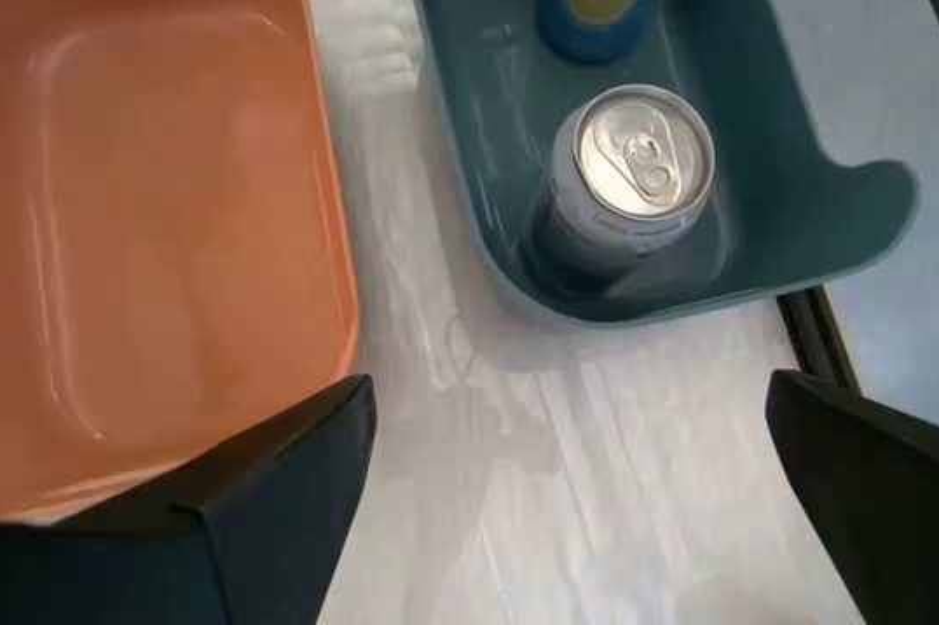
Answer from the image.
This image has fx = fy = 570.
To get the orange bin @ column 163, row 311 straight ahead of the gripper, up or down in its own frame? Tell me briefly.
It's down.
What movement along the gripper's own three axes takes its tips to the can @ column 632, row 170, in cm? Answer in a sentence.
Reaching the can @ column 632, row 170 means the fingers travel 2.9 cm to the right, 3.1 cm up and 11.7 cm forward.
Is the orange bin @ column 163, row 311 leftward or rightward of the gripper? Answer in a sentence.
Relative to the end effector, the orange bin @ column 163, row 311 falls on the left.
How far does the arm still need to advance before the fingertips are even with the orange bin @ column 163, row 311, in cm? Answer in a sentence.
Ignoring sideways offset, the orange bin @ column 163, row 311 is ahead of the fingertips along the gripper's pointing direction by 17.9 cm.
